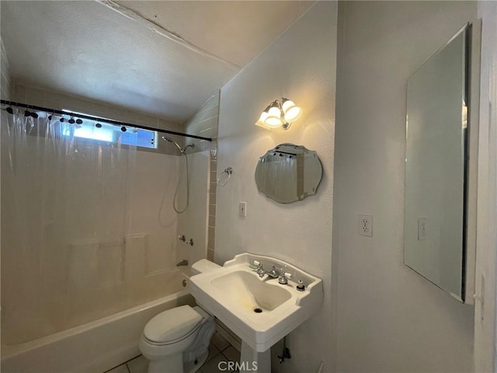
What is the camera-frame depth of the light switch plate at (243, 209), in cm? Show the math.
Edge pixels: (242, 201), (242, 218)
Physical size parallel to the image plane ~ 13.9 cm
Size in pixels = 218 - 201 = 17 px
Focal length ~ 180 px
Distance = focal length * physical size / size in pixels = 180 * 13.9 / 17 = 147.2 cm
